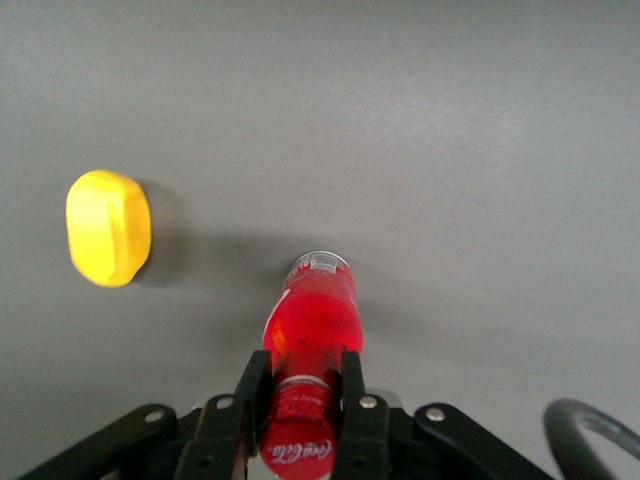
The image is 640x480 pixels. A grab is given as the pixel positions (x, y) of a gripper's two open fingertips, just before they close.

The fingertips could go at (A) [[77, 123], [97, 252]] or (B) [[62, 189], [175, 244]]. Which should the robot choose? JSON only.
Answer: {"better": "B", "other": "finger_hits_object"}

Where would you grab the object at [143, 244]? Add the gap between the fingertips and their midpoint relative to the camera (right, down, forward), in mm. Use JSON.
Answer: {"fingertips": [[91, 167], [130, 288]], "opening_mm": 90, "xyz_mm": [-152, -8, 273]}

